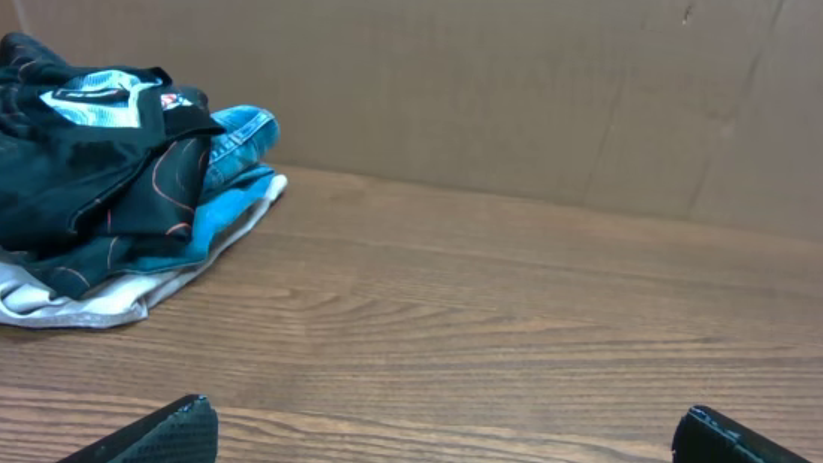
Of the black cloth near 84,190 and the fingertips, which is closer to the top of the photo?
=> The black cloth near 84,190
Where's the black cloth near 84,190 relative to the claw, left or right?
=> Left
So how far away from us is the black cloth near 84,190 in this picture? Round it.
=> Approximately 12 inches
